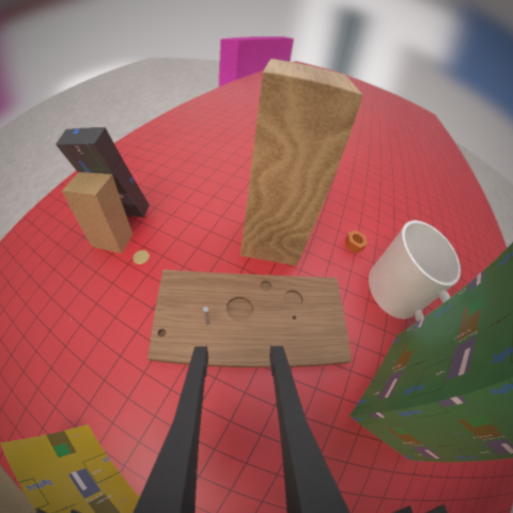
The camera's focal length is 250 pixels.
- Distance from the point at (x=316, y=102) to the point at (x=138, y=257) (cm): 24 centimeters
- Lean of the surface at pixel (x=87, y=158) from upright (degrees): 18°
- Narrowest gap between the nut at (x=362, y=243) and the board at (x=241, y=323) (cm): 6 centimeters
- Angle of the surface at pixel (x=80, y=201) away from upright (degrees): 0°
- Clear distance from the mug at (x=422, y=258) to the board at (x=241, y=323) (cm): 5 centimeters
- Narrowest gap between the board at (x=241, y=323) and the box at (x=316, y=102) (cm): 2 centimeters
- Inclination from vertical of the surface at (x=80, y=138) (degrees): 70°
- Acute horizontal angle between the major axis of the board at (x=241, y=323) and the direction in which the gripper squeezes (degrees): 1°
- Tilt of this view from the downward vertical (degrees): 37°
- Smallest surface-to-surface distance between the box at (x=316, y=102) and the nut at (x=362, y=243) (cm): 6 centimeters
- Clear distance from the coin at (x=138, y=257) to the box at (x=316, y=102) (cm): 11 centimeters
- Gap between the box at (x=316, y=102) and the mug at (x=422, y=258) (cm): 9 centimeters
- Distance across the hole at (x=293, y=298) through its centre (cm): 2 centimeters
